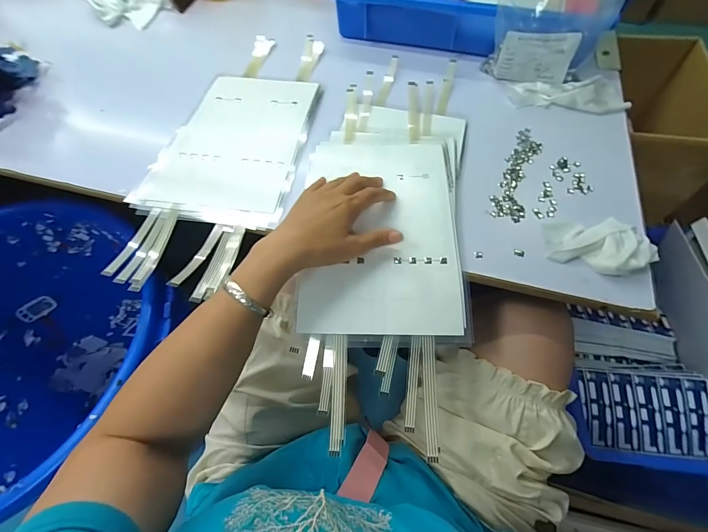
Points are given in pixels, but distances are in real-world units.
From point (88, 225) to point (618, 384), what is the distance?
1.085m

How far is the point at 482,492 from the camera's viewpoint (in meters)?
0.369

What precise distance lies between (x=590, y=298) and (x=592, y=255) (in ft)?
0.167

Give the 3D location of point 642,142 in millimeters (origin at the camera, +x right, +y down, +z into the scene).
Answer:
(591, -253, 693)

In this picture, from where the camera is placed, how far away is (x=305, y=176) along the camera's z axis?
1.428ft

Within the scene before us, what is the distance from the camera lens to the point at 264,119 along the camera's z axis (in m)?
0.483

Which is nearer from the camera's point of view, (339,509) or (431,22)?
(339,509)

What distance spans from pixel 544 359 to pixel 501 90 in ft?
1.268

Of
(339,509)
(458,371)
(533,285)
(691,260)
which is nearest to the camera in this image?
(339,509)

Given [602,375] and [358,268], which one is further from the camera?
[602,375]

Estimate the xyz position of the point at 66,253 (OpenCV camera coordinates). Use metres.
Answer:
(-0.629, -0.027, 0.740)

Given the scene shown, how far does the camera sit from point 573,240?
1.215 ft

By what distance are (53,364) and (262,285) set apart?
883 millimetres

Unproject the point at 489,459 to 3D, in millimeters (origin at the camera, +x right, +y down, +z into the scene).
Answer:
(145, 207, 362)

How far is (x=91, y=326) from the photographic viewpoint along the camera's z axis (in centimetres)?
89.6

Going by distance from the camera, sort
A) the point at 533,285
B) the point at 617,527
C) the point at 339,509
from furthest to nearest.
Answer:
the point at 617,527
the point at 533,285
the point at 339,509

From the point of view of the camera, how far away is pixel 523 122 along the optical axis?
18.69 inches

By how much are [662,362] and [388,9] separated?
87.7 centimetres

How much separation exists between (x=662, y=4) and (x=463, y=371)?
8.300 ft

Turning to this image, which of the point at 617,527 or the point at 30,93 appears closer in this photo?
the point at 30,93

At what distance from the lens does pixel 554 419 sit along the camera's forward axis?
365 mm

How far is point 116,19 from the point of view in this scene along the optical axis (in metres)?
0.617

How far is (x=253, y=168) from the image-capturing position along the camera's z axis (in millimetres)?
444
